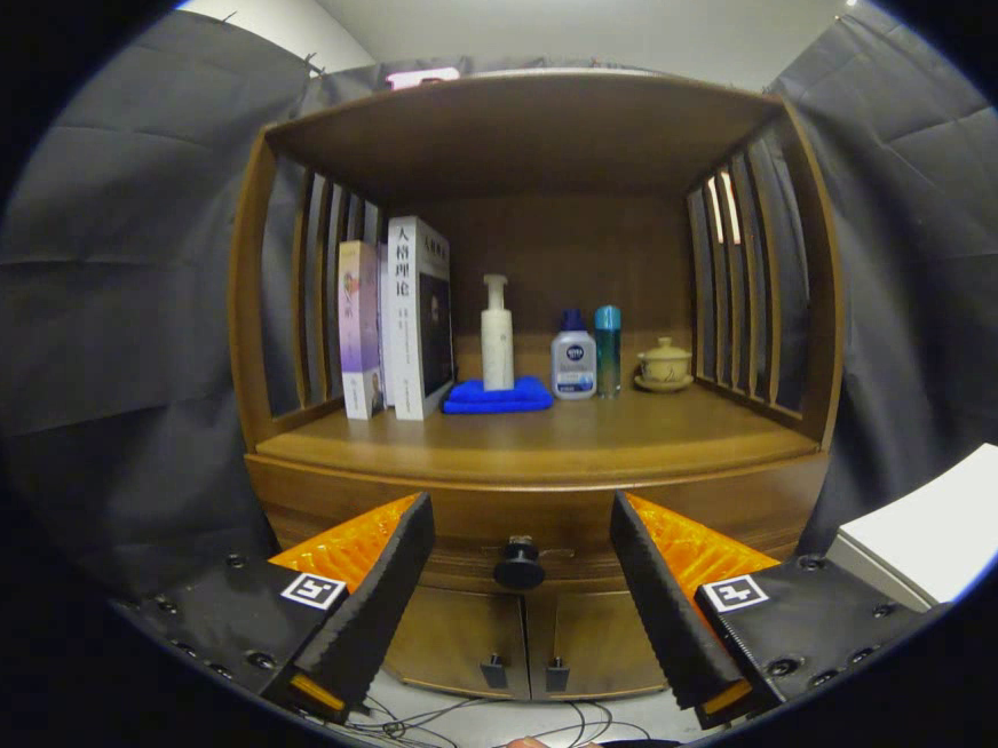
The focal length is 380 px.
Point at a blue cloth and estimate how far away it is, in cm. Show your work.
Location: (527, 397)
Opposite edges: (446, 399), (549, 392)
Apparent size = √((549 − 446)² + (399 − 392)²) = 103 px
Actual size ≈ 12.6 cm
Distance = focal length × actual size ÷ apparent size = 380 × 12.6 ÷ 103 = 46.5 cm
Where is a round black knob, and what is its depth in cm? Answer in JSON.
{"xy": [516, 572], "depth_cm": 21.4}
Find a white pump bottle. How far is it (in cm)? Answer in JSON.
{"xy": [496, 328], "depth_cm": 49.9}
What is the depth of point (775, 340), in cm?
34.9
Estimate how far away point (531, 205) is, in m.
0.59
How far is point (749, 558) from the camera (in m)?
0.08
